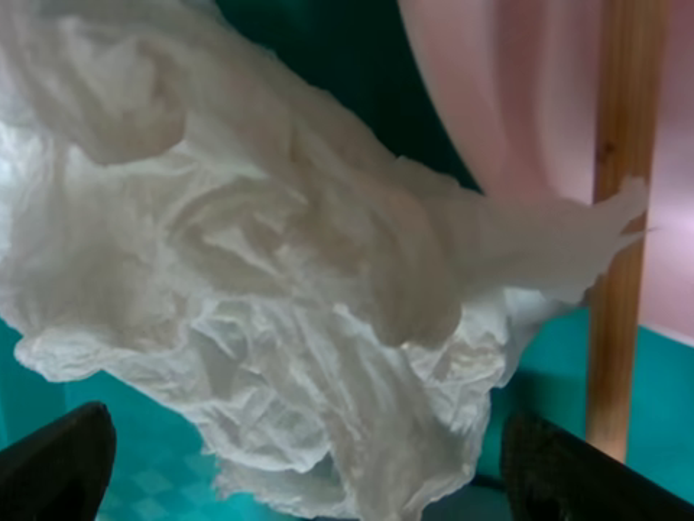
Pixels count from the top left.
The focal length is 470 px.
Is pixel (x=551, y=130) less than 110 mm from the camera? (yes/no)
yes
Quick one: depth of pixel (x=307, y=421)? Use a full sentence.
The estimated depth of pixel (x=307, y=421) from the camera is 106 mm.
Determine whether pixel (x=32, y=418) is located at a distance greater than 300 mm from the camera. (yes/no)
no
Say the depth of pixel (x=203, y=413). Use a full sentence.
The distance from the camera to pixel (x=203, y=413) is 109 mm.
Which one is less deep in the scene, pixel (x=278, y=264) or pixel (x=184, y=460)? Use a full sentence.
Measured from the camera, the closer of pixel (x=278, y=264) and pixel (x=184, y=460) is pixel (x=278, y=264).
